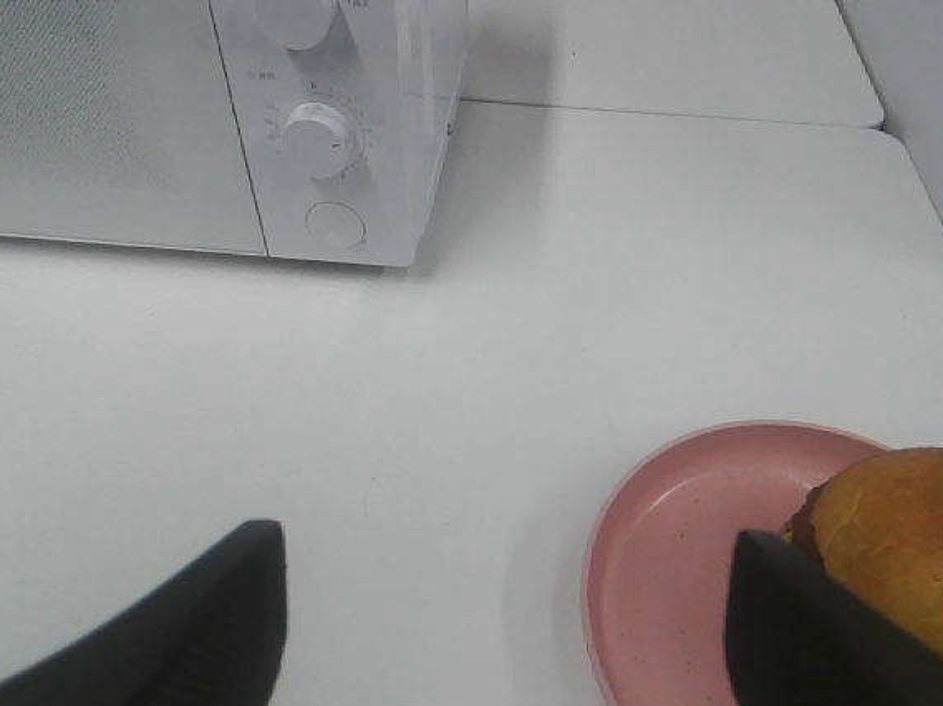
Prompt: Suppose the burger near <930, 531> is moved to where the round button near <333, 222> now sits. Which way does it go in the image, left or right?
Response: left

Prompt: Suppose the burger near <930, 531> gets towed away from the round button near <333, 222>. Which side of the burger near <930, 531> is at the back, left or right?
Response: left

